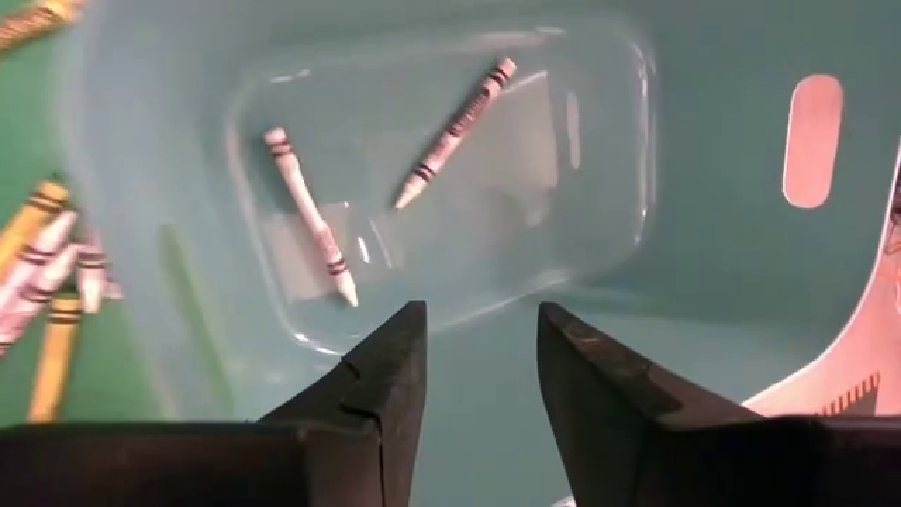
[INFO] Wrist-cam up/down from the gripper's centerline toward the white crayon at column 276, row 135: Up
[INFO] the yellow-green crayon at column 64, row 317 offset left or right of the fingertips: Left 17 cm
[INFO] the white crayon at column 276, row 135 left or right of hand: Left
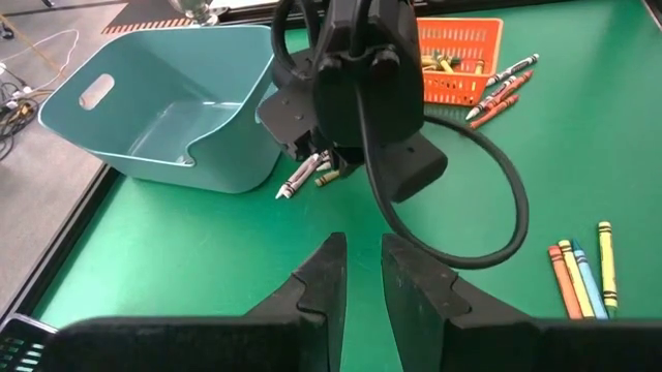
[INFO] Wrist-cam up/down from the gripper's centerline toward the blue crayon: Down
[INFO] the black basket at column 26, row 334 offset left or right of the fingertips: Left 30 cm
[INFO] the blue crayon left or right of hand: Right
